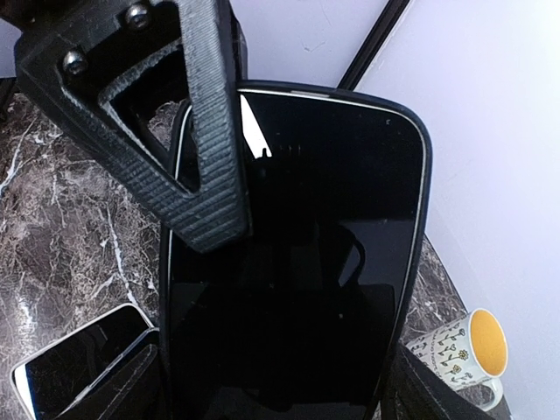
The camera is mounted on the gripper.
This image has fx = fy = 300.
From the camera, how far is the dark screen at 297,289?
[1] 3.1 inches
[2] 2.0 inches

[1] 3.1 inches

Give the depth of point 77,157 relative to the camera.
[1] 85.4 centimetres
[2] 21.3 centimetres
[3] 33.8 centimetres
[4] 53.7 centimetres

[3] 33.8 centimetres

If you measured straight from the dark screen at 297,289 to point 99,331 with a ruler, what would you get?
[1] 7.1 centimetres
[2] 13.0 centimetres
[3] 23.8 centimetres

[3] 23.8 centimetres

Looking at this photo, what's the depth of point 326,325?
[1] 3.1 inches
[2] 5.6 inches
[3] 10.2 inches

[1] 3.1 inches

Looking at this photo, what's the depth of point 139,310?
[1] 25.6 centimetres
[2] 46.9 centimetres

[1] 25.6 centimetres

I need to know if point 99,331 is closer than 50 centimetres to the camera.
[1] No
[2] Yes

[2] Yes

